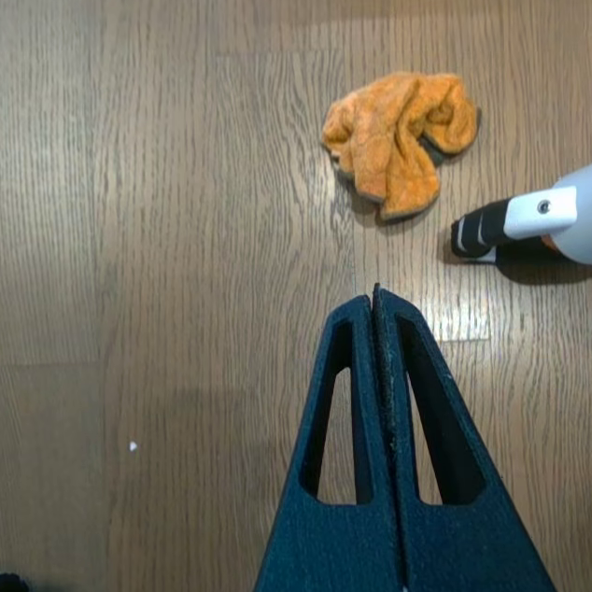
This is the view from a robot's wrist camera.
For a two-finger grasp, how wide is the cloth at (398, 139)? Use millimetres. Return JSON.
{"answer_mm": 131}

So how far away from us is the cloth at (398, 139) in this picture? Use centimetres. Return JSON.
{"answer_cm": 53.4}

